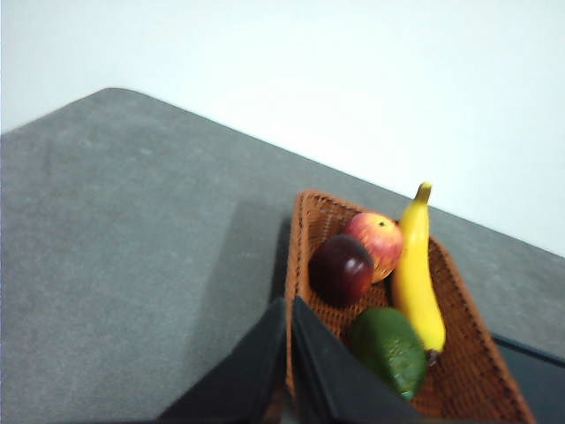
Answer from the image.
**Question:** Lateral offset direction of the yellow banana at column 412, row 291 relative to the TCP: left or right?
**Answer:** Pretty sure it's right.

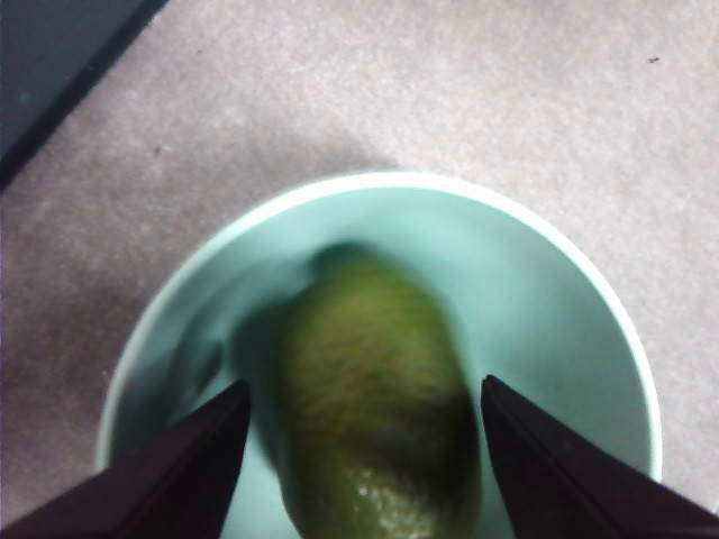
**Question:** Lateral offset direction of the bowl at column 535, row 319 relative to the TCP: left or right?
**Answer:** Pretty sure it's right.

